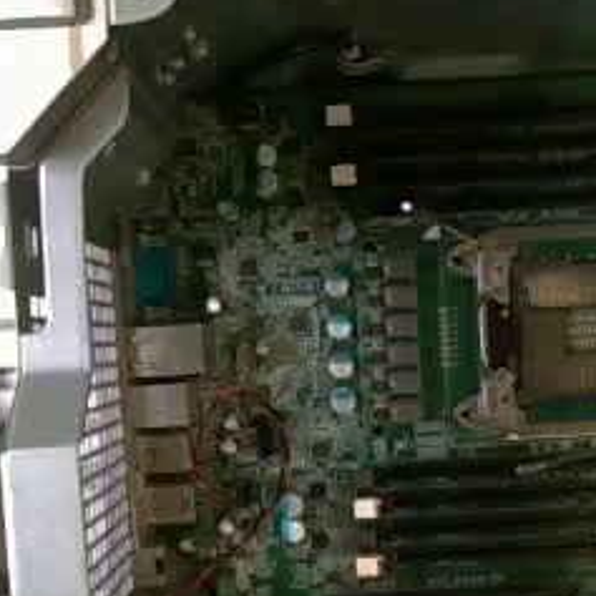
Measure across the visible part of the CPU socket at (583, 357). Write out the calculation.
Actual size ≈ 7.4 cm
Endpoints: (576, 226), (587, 431)
Apparent size = √((587 - 576)² + (431 - 226)²) = 205 px
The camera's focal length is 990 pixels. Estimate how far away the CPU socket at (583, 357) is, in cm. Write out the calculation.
Depth = focal length · actual size / apparent size = 990 · 7.4 / 205 = 35.7 cm
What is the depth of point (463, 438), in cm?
35.7
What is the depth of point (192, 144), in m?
0.353
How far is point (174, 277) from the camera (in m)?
0.352
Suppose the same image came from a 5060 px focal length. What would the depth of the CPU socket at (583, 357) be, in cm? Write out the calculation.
Depth = focal length · actual size / apparent size = 5060 · 7.4 / 205 = 182.7 cm
